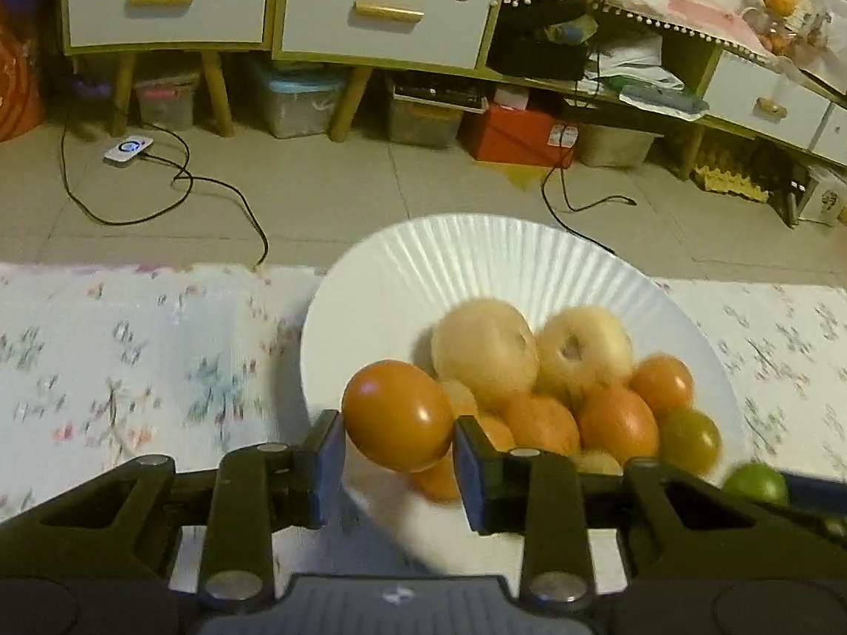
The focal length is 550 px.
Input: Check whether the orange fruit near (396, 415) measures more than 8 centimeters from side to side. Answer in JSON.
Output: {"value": false}
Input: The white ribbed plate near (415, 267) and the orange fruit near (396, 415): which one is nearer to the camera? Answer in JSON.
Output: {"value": "orange fruit"}
